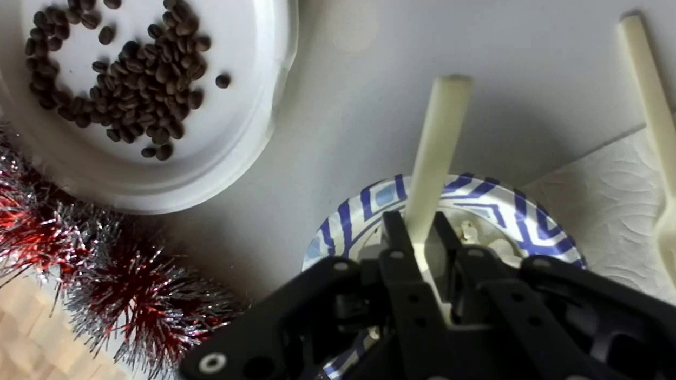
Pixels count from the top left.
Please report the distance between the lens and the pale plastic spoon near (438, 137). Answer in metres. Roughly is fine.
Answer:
~0.13 meters.
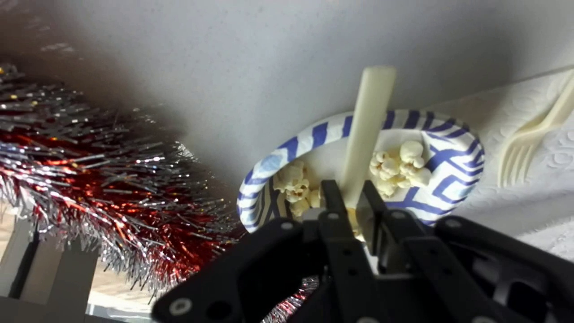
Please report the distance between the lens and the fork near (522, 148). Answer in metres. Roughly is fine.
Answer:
~0.23 meters.
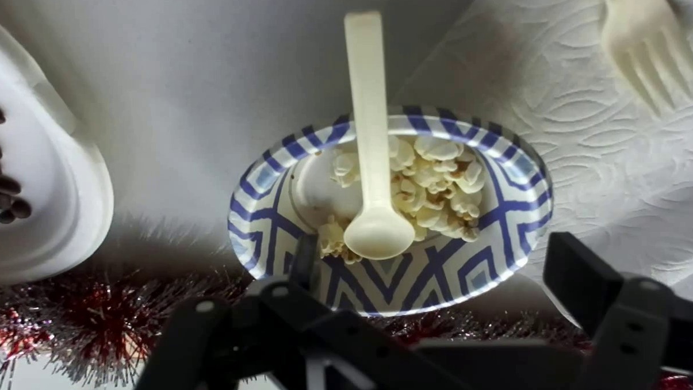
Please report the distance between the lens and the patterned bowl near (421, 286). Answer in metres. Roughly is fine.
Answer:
~0.24 meters.
